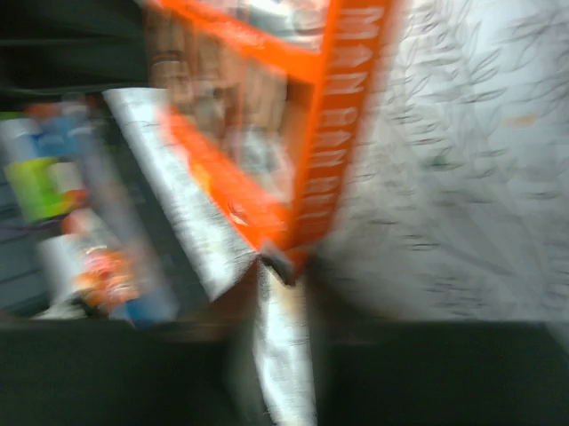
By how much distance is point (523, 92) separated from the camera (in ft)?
0.232

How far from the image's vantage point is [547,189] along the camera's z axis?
2.86 inches

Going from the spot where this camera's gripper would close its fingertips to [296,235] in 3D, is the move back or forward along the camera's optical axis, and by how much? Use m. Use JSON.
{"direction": "back", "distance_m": 0.041}

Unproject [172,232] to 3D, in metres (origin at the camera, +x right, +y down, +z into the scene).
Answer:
(-0.091, 0.012, 0.283)

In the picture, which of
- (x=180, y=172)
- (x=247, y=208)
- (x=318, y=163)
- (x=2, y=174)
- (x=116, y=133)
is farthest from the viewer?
(x=2, y=174)

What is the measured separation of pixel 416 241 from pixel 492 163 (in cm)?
3.2

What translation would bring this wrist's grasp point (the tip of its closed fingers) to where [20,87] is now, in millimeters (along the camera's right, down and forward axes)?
(-114, -76, 1)

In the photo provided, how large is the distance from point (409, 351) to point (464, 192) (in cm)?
6.7

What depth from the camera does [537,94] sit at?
2.71 inches

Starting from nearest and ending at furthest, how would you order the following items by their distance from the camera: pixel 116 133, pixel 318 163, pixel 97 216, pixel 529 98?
1. pixel 529 98
2. pixel 318 163
3. pixel 116 133
4. pixel 97 216

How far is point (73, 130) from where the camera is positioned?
0.495m

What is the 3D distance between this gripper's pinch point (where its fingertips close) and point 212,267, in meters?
0.102

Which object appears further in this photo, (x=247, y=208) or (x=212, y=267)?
(x=212, y=267)

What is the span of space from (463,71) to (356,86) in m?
0.024

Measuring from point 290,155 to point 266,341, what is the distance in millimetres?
146

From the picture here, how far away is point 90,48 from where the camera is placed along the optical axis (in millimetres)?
149

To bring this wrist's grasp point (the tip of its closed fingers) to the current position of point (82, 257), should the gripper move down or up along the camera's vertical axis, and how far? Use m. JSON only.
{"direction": "down", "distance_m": 0.059}

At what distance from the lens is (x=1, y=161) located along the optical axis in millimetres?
2046

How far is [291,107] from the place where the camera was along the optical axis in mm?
88

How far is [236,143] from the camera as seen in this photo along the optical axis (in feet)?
0.373

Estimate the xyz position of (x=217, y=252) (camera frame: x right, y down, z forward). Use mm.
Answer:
(-43, 23, 222)

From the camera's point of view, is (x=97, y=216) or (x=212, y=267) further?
(x=97, y=216)

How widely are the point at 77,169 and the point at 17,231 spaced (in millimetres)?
1875

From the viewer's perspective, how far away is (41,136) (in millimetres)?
689

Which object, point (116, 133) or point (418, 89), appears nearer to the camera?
point (418, 89)

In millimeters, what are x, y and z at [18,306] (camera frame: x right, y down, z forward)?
(-1424, 480, 1844)

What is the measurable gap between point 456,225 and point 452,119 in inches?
1.08
